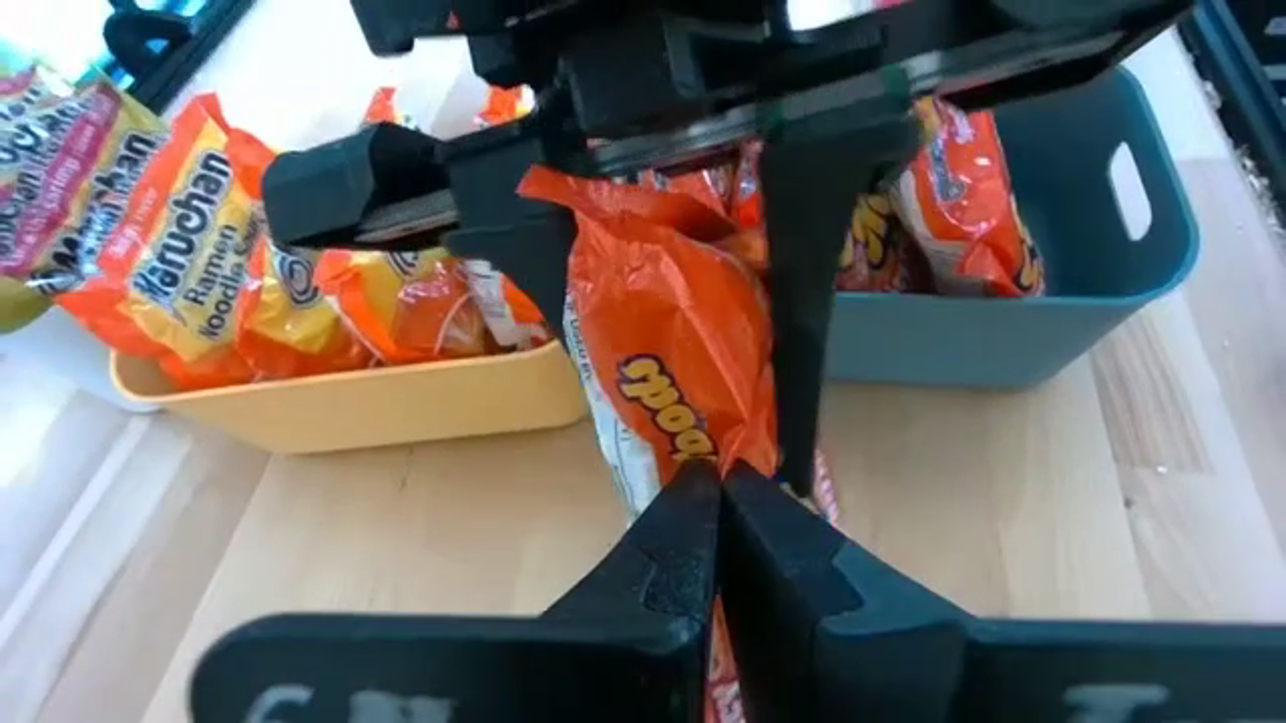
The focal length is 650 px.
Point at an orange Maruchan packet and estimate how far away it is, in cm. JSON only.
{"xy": [953, 197], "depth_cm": 20.8}
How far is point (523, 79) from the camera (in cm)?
13.3
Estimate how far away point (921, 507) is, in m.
0.262
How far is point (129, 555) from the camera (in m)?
0.298
